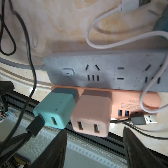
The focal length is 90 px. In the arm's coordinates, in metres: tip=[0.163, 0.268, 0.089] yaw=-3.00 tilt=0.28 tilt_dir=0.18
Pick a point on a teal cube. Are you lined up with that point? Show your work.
Teal cube: pixel (56, 110)
Spot straight below the gripper: (96, 130)
Gap right in the picture ≈ -0.049 m
Gap up in the picture ≈ 0.011 m
Picture right, in the arm's axes = (cos(yaw), sin(yaw)) = (cos(-3.00), sin(-3.00)) = (-0.990, -0.141)
Picture up, in the arm's axes = (-sin(yaw), cos(yaw)) = (0.141, -0.990)
Move = gap right × picture right + gap up × picture up = -0.049 × (-0.990, -0.141) + 0.011 × (0.141, -0.990) = (0.050, -0.004) m
Target = tip + move = (0.163, 0.268) + (0.050, -0.004) = (0.213, 0.264) m
Length of the move = √(0.050² + (-0.004)²) = 0.050 m
Lined up (within 0.02 m)? 0.050 ≥ 0.02, so no
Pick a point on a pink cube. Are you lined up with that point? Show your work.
Pink cube: pixel (90, 115)
Spot straight below the gripper: (96, 130)
Gap right in the picture ≈ -0.007 m
Gap up in the picture ≈ 0.014 m
Picture right, in the arm's axes = (cos(yaw), sin(yaw)) = (cos(-3.00), sin(-3.00)) = (-0.990, -0.141)
Picture up, in the arm's axes = (-sin(yaw), cos(yaw)) = (0.141, -0.990)
Move = gap right × picture right + gap up × picture up = -0.007 × (-0.990, -0.141) + 0.014 × (0.141, -0.990) = (0.009, -0.013) m
Target = tip + move = (0.163, 0.268) + (0.009, -0.013) = (0.172, 0.255) m
Length of the move = √(0.009² + (-0.013)²) = 0.016 m
Lined up (within 0.02 m)? 0.016 < 0.02, so yes
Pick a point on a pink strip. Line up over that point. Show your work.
Pink strip: pixel (130, 100)
Spot straight below the gripper: (96, 130)
Gap right in the picture ≈ 0.035 m
Gap up in the picture ≈ 0.010 m
Picture right, in the arm's axes = (cos(yaw), sin(yaw)) = (cos(-3.00), sin(-3.00)) = (-0.990, -0.141)
Picture up, in the arm's axes = (-sin(yaw), cos(yaw)) = (0.141, -0.990)
Move = gap right × picture right + gap up × picture up = 0.035 × (-0.990, -0.141) + 0.010 × (0.141, -0.990) = (-0.033, -0.015) m
Target = tip + move = (0.163, 0.268) + (-0.033, -0.015) = (0.130, 0.253) m
Length of the move = √((-0.033)² + (-0.015)²) = 0.036 m
Already lined up (within 0.02 m)? 0.036 ≥ 0.02, so no
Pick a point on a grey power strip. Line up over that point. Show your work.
Grey power strip: pixel (116, 72)
Spot straight below the gripper: (96, 130)
Gap right in the picture ≈ 0.011 m
Gap up in the picture ≈ 0.044 m
Picture right, in the arm's axes = (cos(yaw), sin(yaw)) = (cos(-3.00), sin(-3.00)) = (-0.990, -0.141)
Picture up, in the arm's axes = (-sin(yaw), cos(yaw)) = (0.141, -0.990)
Move = gap right × picture right + gap up × picture up = 0.011 × (-0.990, -0.141) + 0.044 × (0.141, -0.990) = (-0.005, -0.045) m
Target = tip + move = (0.163, 0.268) + (-0.005, -0.045) = (0.158, 0.223) m
Length of the move = √((-0.005)² + (-0.045)²) = 0.045 m
Already lined up (within 0.02 m)? 0.045 ≥ 0.02, so no
